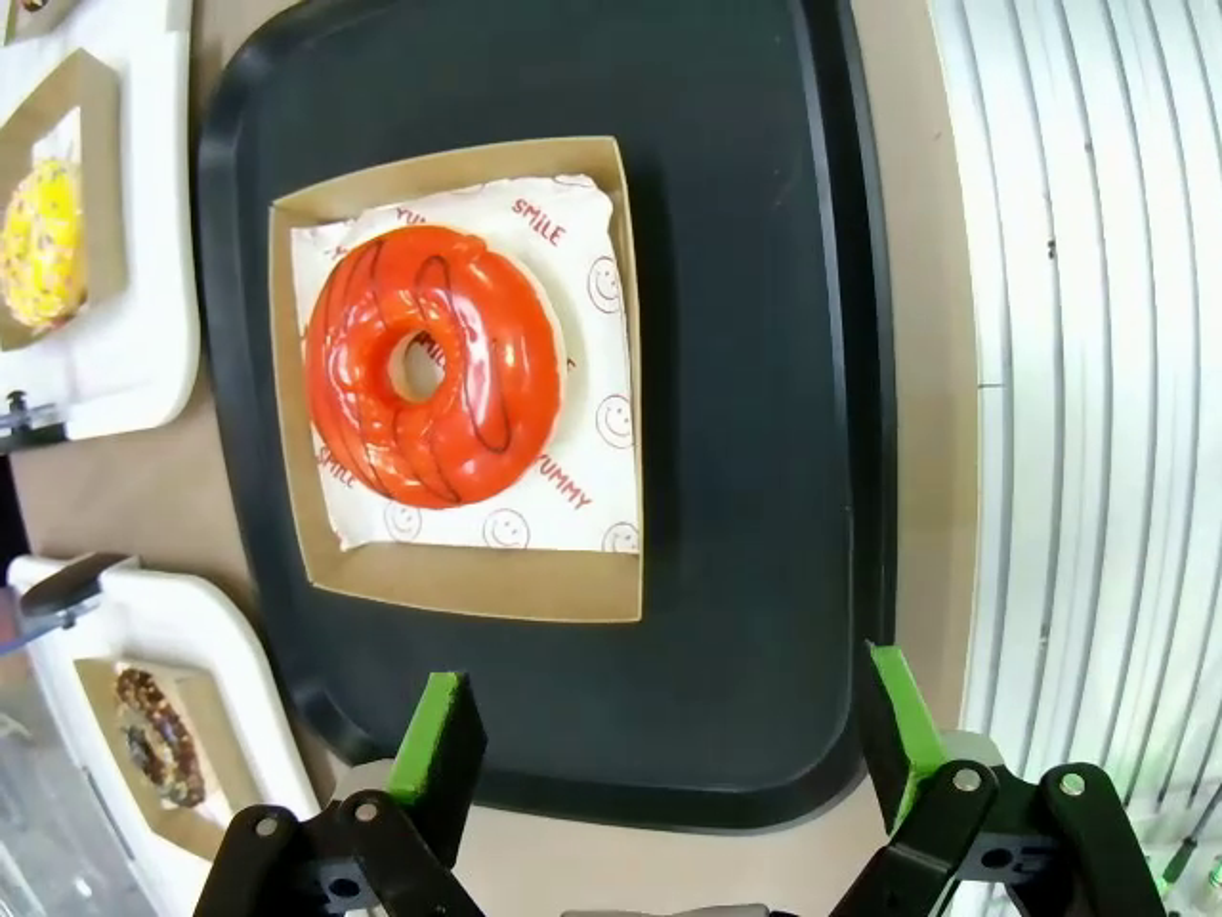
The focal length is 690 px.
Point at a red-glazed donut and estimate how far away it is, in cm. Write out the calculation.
Location: (455, 447)
Endpoints: (435, 226), (435, 507)
Apparent size = 507 - 226 = 281 px
Actual size ≈ 9.1 cm
Distance = focal length * actual size / apparent size = 690 * 9.1 / 281 = 22.3 cm
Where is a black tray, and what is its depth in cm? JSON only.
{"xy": [697, 715], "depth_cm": 25.2}
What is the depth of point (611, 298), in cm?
21.4
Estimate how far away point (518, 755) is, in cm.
28.0
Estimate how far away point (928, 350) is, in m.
0.197
